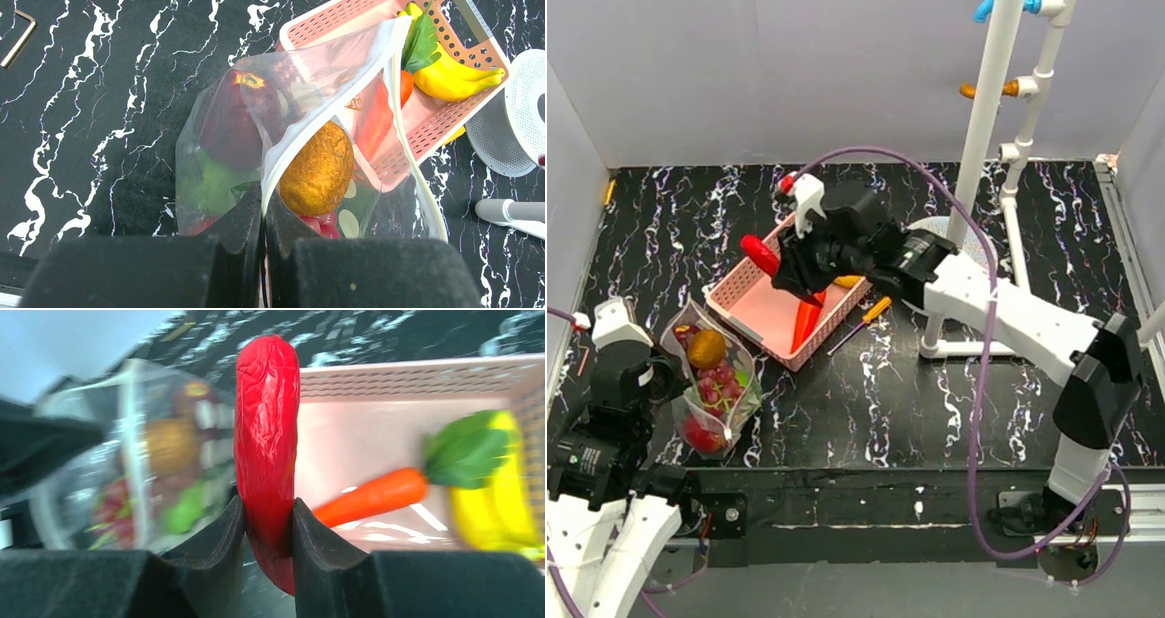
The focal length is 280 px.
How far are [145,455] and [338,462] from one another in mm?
246

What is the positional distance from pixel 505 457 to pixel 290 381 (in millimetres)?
301

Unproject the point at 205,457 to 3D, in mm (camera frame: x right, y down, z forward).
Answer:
(-71, -11, 294)

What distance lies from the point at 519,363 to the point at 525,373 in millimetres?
20

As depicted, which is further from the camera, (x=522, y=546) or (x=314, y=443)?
(x=314, y=443)

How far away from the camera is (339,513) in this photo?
0.338 meters

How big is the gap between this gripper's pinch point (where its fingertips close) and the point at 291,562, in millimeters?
34

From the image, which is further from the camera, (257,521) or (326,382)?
(326,382)

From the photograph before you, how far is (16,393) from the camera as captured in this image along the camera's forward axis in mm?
518

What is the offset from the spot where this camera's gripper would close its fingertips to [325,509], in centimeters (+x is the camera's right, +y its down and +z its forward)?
(6.7, 3.4, 19.7)

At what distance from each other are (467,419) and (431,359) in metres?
0.109

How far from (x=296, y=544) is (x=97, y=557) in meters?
0.081

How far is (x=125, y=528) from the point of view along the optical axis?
26.6 centimetres

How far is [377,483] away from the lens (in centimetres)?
32.6

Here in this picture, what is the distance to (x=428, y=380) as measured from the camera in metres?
0.313

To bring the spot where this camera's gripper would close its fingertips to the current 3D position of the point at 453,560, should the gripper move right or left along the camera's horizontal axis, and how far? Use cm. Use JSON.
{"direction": "right", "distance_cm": 2.3}

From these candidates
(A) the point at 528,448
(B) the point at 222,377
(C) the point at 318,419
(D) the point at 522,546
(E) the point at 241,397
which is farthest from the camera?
(B) the point at 222,377

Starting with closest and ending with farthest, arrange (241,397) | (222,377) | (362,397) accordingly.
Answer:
(241,397) < (362,397) < (222,377)

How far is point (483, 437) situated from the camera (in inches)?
11.68

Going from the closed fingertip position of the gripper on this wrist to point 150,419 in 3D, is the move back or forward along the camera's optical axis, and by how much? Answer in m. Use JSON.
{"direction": "forward", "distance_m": 0.085}

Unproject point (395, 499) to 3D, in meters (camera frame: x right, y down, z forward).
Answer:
(0.140, 0.038, 0.318)

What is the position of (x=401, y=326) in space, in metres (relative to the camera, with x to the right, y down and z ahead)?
(0.185, -0.201, 0.395)

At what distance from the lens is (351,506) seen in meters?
0.332

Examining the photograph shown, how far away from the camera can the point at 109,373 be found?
1.733ft

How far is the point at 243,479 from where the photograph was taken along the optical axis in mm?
123

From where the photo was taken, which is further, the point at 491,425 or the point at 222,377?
the point at 222,377

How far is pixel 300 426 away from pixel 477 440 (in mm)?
211
